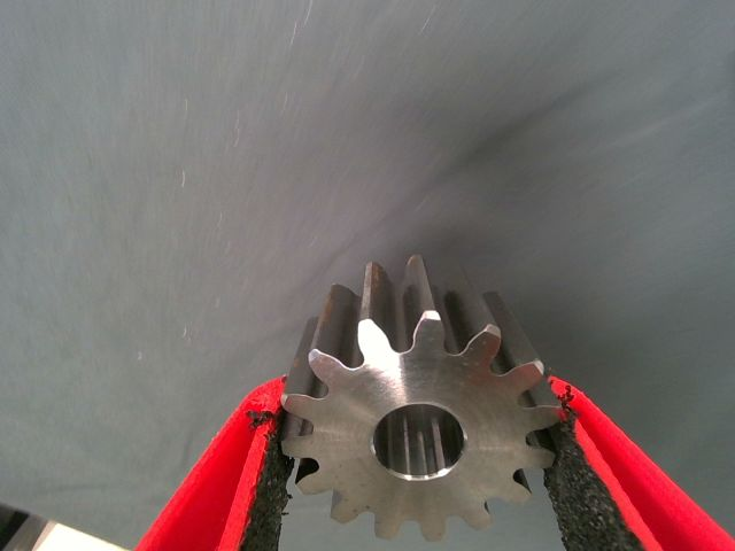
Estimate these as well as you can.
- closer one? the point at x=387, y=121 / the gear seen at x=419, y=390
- Looks like the gear seen at x=419, y=390.
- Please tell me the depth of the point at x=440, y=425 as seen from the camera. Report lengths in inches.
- 3.3 in from the camera.
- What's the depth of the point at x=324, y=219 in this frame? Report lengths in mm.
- 143 mm or so.
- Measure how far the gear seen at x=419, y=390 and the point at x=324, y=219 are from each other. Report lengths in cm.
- Best guess: 8.2 cm.
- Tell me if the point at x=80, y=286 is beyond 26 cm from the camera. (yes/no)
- No.
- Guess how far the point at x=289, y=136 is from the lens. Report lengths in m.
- 0.131 m.
